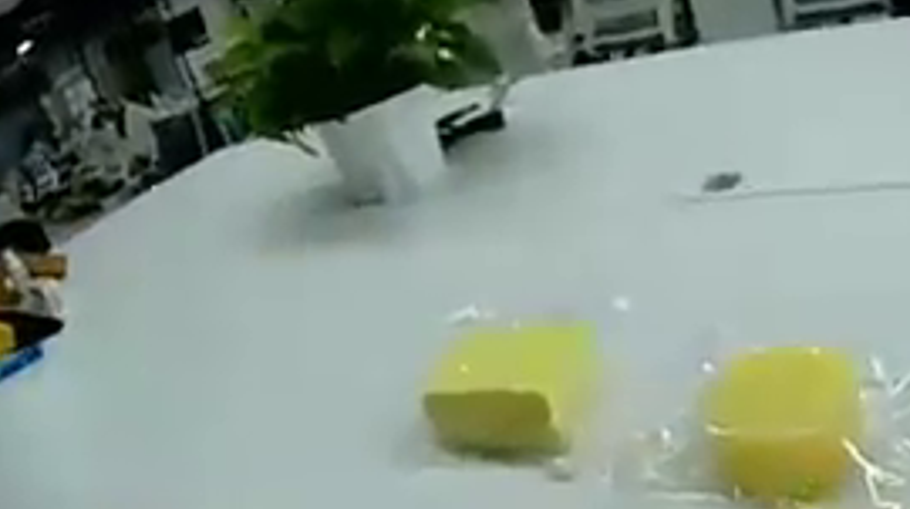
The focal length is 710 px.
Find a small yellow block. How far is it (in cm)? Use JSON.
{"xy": [510, 389], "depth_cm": 38.0}
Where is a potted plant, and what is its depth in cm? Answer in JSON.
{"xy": [345, 55], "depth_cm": 78.8}
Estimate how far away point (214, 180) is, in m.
1.61
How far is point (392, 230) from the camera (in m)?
0.83
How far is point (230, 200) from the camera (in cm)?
132.8
